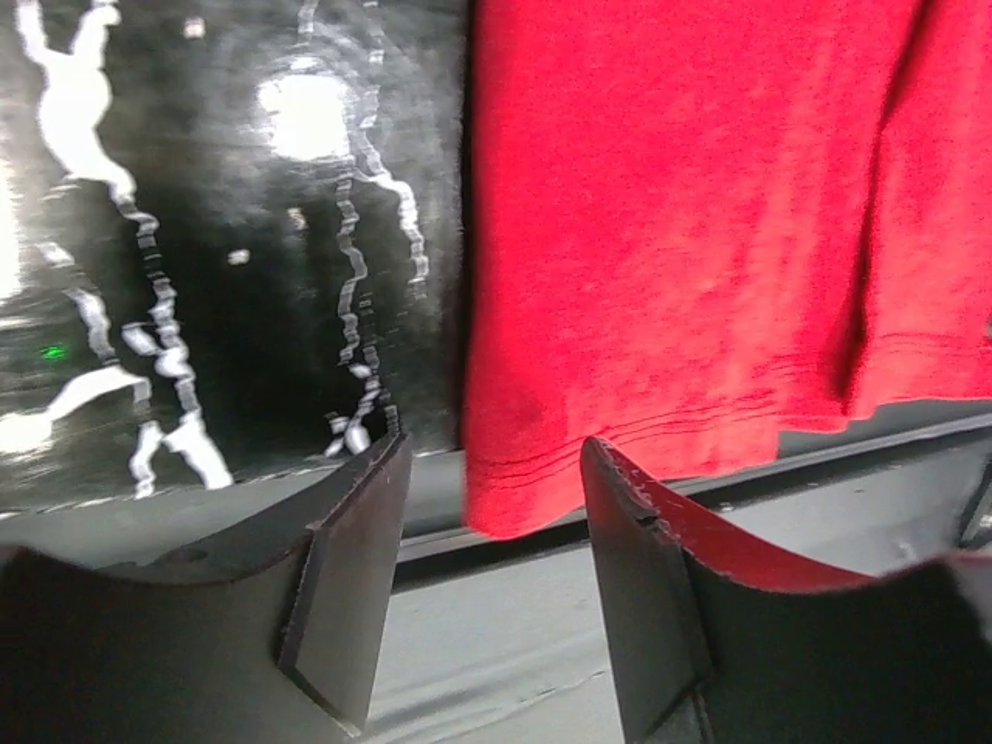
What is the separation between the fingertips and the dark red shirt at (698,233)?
roughly 81 millimeters
